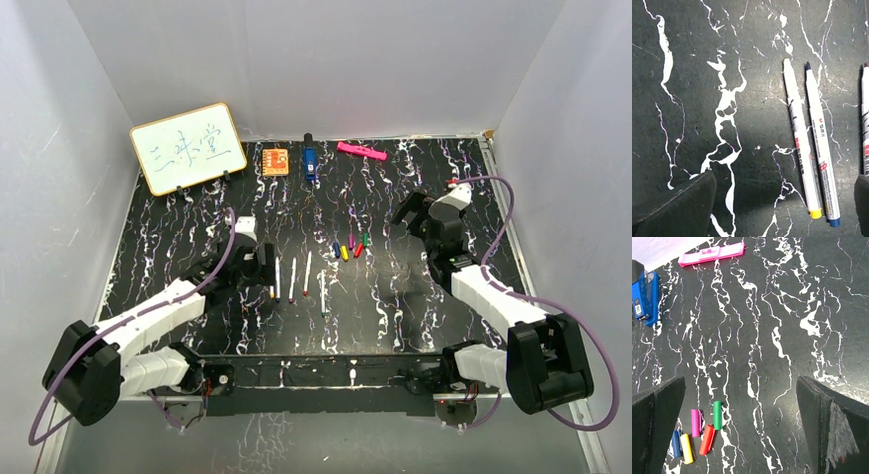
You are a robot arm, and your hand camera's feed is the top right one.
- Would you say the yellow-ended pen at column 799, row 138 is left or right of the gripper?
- Right.
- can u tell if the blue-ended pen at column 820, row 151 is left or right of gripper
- Right.
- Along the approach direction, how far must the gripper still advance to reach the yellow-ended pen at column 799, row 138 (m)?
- 0.053 metres.
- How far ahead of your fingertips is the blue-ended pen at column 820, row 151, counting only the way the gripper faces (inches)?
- 1.9 inches.
